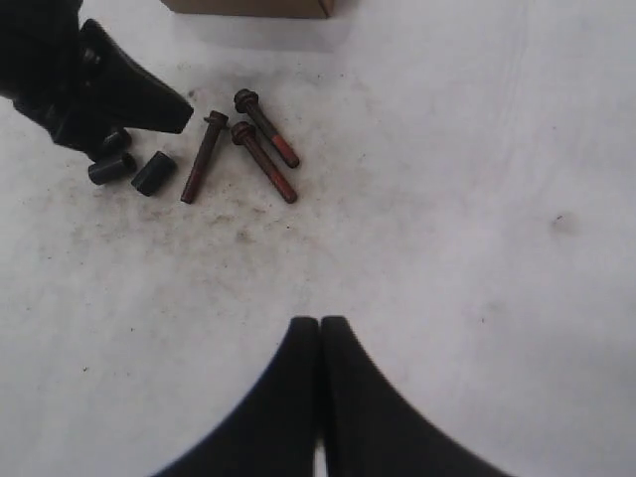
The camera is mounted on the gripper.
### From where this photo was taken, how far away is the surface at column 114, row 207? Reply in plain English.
The range from the camera to the surface at column 114, row 207 is 400 millimeters.

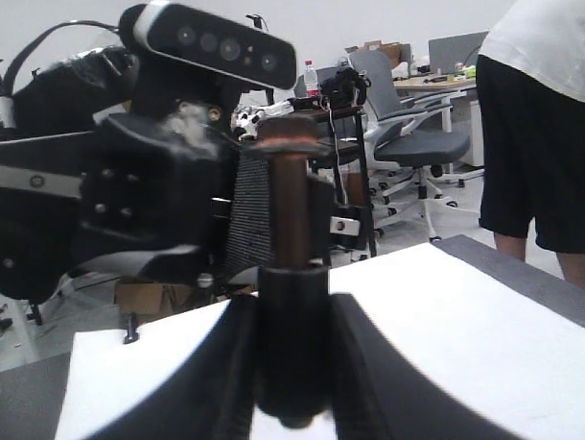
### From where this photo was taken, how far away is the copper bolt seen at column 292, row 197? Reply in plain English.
The range from the camera to the copper bolt seen at column 292, row 197 is 106 millimeters.

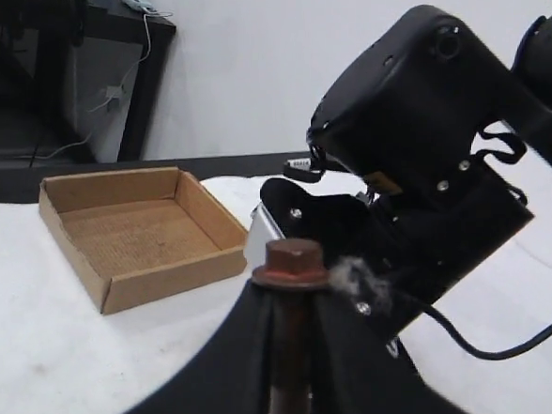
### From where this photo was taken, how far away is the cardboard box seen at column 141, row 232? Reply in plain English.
The range from the camera to the cardboard box seen at column 141, row 232 is 491 millimeters.

